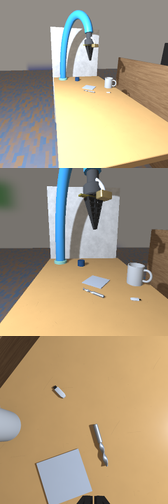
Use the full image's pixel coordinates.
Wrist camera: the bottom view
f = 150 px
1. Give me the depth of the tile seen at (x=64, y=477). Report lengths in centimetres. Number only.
33.7
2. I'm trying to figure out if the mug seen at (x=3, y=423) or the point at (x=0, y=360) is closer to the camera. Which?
mug seen at (x=3, y=423)
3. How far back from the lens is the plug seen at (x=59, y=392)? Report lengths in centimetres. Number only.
35.7
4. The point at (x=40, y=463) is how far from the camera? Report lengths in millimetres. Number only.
342
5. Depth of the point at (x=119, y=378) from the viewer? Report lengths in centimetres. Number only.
36.2
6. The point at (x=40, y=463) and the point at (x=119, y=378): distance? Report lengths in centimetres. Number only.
27.2
